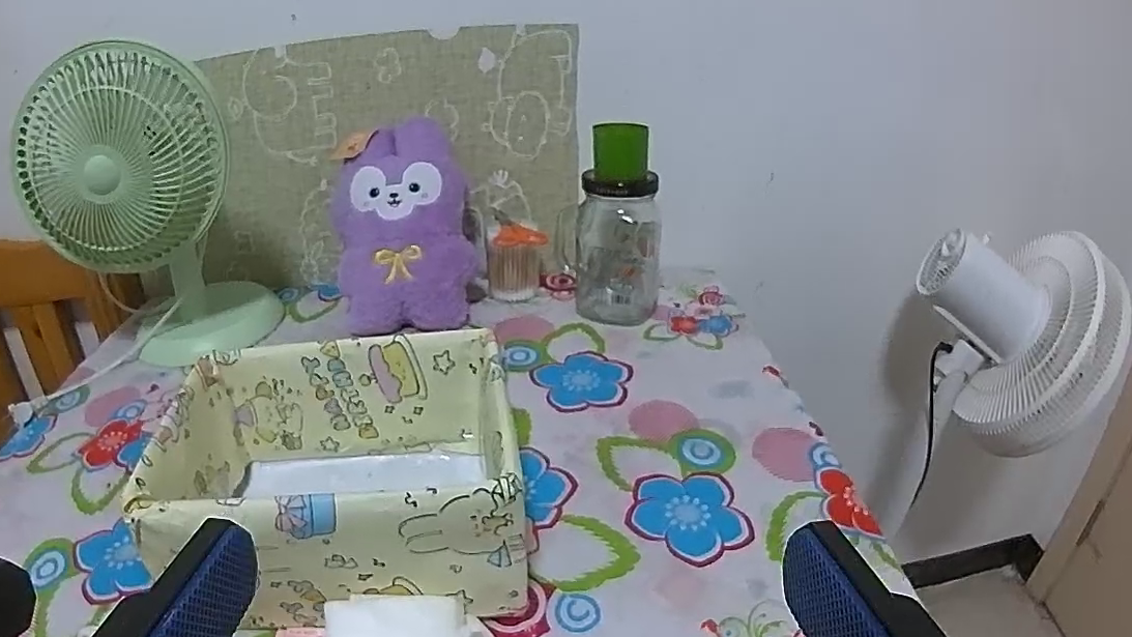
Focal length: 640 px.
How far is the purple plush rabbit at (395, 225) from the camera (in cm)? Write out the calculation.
True size ~ 12.4 cm
Endpoints: (337, 232), (462, 219)
Size in the image = sqrt((462 - 337)**2 + (232 - 219)**2) = 126 px
Depth = focal length * true size / size in the image = 640 * 12.4 / 126 = 63.0 cm
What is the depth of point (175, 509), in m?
0.256
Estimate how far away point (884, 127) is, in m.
0.652
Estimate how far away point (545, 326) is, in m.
0.618
